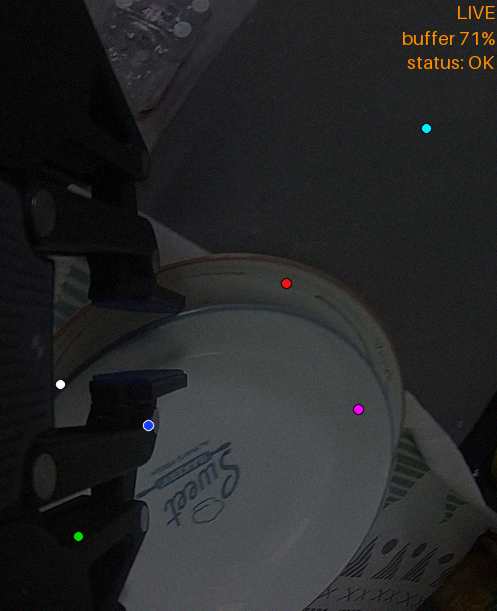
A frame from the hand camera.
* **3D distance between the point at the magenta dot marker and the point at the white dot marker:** 5.4 inches.
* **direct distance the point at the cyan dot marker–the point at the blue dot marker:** 8.6 inches.
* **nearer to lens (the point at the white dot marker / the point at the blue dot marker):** The point at the blue dot marker.
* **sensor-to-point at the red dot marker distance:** 7.2 inches.
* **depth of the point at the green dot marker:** 2.7 inches.
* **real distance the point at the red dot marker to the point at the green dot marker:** 5.2 inches.
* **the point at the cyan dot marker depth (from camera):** 9.0 inches.
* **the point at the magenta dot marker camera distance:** 8.2 inches.
